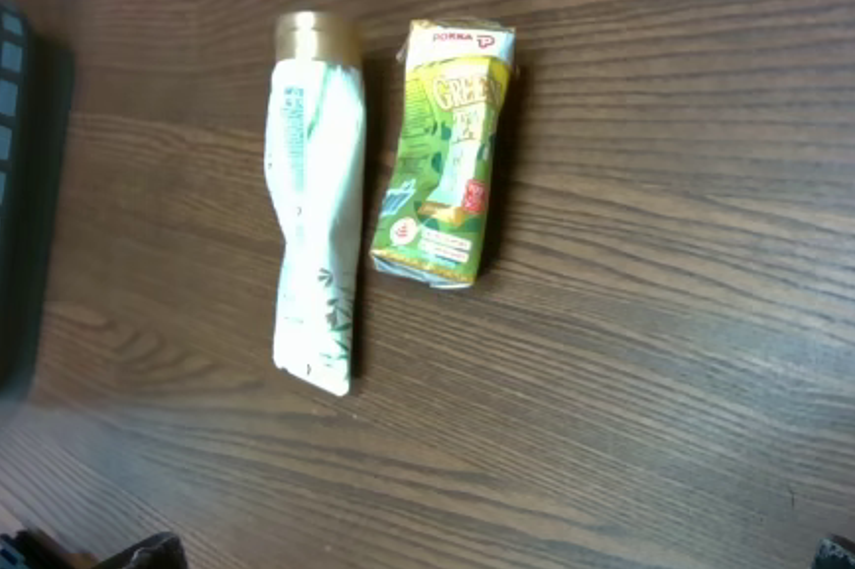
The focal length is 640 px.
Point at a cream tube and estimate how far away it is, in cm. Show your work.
Location: (314, 134)
Endpoints: (274, 203), (359, 203)
Span in pixels = 359 - 274 = 85 px
Physical span: about 4.8 cm
Depth = focal length * physical span / span in pixels = 640 * 4.8 / 85 = 36.1 cm
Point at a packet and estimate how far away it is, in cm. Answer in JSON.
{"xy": [428, 239], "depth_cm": 31.8}
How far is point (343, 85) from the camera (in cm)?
35.5
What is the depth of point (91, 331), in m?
0.525
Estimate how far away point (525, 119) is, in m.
0.348
